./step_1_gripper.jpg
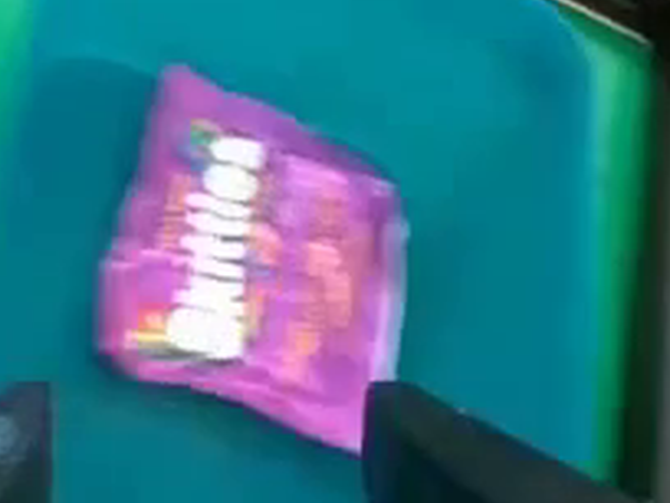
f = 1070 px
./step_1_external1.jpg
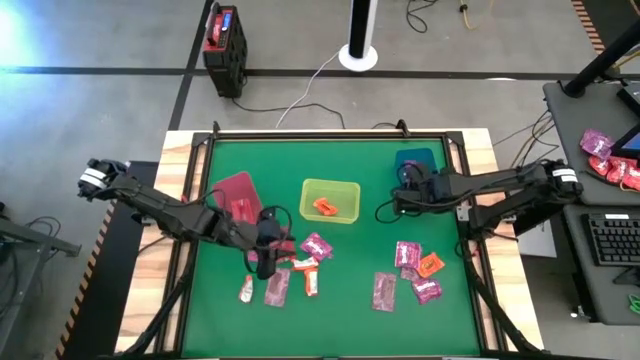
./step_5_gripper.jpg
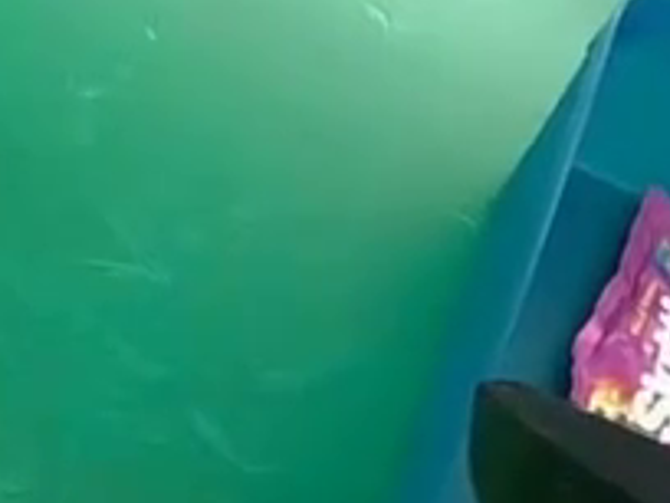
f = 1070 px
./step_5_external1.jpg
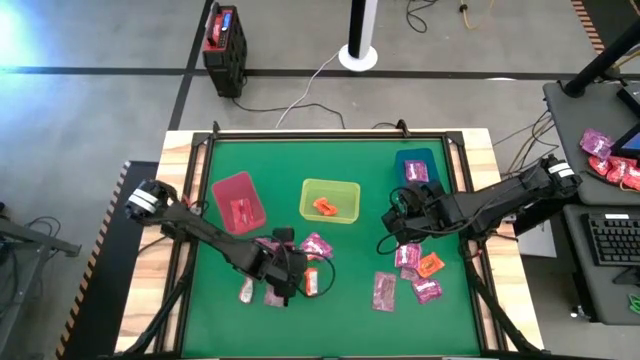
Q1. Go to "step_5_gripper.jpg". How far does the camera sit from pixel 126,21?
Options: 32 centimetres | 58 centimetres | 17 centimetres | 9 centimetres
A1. 32 centimetres

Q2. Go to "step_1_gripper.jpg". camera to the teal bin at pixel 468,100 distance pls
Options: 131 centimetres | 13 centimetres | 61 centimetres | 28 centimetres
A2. 28 centimetres

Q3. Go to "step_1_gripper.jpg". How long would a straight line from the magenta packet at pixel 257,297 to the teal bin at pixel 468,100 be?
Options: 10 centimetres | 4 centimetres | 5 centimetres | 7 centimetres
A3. 7 centimetres

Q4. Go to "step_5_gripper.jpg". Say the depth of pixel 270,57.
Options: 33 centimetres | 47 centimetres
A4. 33 centimetres

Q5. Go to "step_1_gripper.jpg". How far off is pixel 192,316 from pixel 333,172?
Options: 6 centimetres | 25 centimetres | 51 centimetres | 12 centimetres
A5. 6 centimetres

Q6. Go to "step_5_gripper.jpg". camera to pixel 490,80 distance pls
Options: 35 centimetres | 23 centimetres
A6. 35 centimetres

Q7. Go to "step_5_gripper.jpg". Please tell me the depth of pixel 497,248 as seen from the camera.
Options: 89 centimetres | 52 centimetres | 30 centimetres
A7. 30 centimetres

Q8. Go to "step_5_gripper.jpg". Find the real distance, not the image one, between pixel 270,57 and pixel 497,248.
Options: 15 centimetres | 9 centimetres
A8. 9 centimetres

